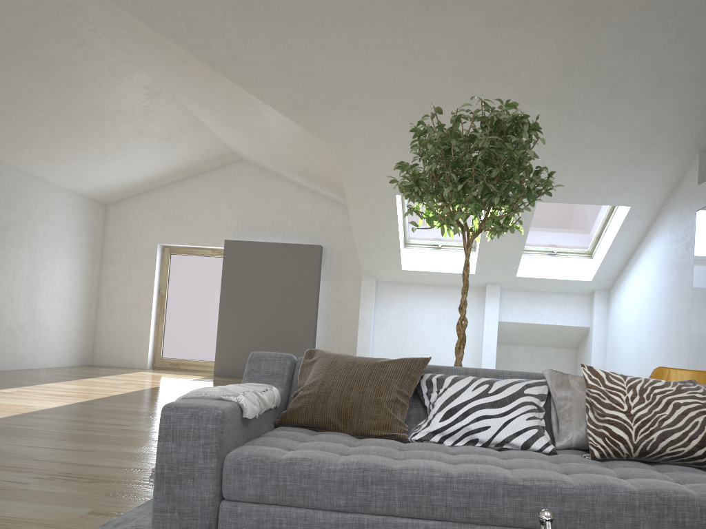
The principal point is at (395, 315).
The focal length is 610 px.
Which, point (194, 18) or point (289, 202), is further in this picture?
point (289, 202)

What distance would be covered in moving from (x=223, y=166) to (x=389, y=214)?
4256mm

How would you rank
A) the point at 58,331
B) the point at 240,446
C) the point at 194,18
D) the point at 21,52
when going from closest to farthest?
the point at 240,446, the point at 194,18, the point at 21,52, the point at 58,331

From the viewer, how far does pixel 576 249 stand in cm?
865

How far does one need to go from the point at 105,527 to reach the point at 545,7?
15.0 ft

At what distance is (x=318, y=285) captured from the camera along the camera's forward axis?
1000 cm

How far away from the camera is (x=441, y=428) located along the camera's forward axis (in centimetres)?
225

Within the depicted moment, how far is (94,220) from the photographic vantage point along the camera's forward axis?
33.7 ft

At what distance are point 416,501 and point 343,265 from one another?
8.57 metres

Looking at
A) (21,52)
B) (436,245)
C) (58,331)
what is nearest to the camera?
(21,52)

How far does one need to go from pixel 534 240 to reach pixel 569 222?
604 millimetres

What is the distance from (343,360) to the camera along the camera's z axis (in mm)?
2511

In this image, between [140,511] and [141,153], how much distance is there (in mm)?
7809

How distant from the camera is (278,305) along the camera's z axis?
32.6 ft

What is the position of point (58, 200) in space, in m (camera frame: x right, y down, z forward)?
(-5.12, -1.75, 9.31)

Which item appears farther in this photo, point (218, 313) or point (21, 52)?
point (218, 313)

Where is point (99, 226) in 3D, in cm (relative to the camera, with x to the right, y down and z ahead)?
(-504, -151, 1043)

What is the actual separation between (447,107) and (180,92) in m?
3.51

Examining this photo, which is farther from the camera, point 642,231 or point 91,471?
point 642,231

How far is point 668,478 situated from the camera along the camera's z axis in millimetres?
1941

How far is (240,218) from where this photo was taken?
409 inches

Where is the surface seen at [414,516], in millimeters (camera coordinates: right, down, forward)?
(57, 596, 1806)

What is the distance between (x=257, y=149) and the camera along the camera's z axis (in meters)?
8.82
